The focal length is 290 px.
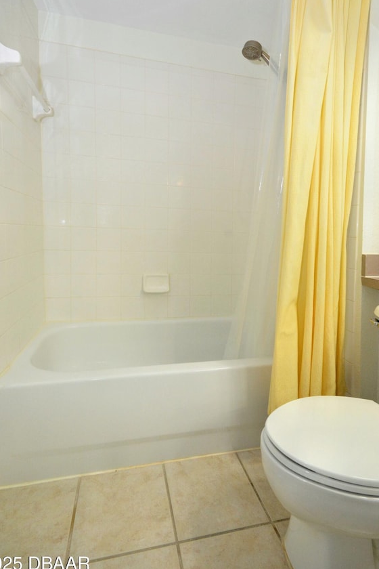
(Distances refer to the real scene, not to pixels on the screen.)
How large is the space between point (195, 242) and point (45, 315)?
1110 mm

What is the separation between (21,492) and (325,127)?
5.97ft

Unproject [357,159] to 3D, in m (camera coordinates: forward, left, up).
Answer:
(1.20, -0.71, 0.53)

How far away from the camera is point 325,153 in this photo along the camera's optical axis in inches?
43.1

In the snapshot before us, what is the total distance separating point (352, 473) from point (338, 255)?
799 millimetres

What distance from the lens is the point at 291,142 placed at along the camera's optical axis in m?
1.09

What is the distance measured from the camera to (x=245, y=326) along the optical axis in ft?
4.64

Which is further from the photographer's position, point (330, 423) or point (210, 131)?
point (210, 131)

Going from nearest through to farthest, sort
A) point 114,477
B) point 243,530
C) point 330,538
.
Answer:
point 330,538, point 243,530, point 114,477

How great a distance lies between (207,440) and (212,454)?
0.08 metres

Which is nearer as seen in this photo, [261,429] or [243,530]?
[243,530]

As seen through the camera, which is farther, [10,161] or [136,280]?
[136,280]

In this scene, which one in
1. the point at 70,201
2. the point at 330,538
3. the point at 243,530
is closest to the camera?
the point at 330,538

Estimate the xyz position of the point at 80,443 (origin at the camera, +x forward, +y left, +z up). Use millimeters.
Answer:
(1178, 439, -631)

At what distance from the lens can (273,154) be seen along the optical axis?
1.20 meters

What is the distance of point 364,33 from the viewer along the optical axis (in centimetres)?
111

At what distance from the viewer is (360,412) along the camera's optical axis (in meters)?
0.89

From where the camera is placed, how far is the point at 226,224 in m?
2.09

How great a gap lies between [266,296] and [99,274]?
1.13m

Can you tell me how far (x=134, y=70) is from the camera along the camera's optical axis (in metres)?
1.76

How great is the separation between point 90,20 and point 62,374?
2017 mm

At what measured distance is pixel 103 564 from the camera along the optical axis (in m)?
0.89

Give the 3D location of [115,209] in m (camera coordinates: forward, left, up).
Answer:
(1.86, 0.49, 0.50)
